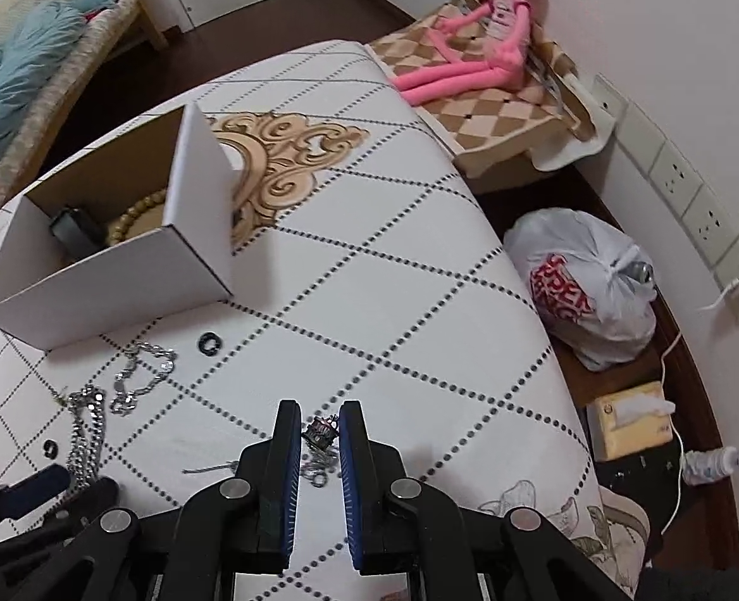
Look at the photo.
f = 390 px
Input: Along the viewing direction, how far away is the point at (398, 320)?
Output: 19.8 centimeters.
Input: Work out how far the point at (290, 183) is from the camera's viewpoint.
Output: 25.9 centimeters.
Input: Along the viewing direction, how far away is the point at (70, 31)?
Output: 73.1 centimeters.
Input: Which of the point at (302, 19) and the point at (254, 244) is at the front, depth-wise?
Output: The point at (254, 244).
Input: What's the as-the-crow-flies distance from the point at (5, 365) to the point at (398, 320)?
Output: 33.5 centimeters.
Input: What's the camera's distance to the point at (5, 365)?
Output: 22.7 centimeters.
